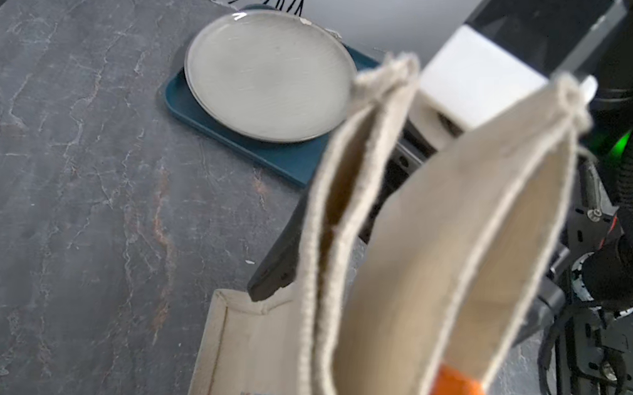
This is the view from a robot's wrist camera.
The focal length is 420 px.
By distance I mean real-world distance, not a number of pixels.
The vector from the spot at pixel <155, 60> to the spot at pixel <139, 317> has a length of 311 millimetres.
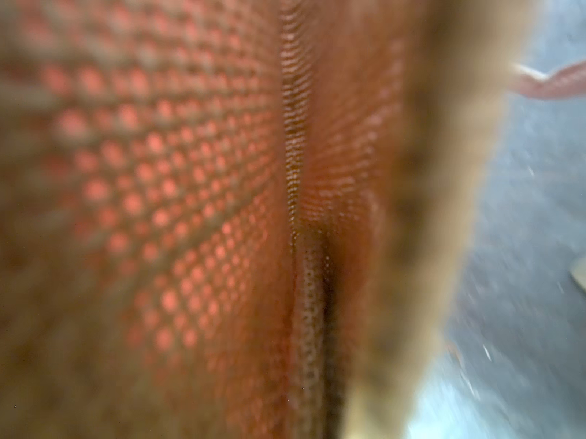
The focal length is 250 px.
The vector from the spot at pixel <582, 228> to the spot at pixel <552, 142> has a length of 89 millimetres.
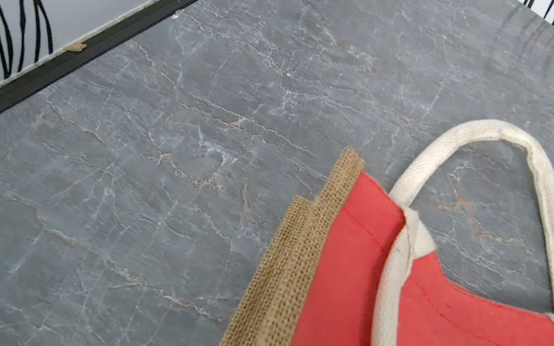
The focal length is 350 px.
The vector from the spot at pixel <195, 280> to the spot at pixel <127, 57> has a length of 159 millimetres.
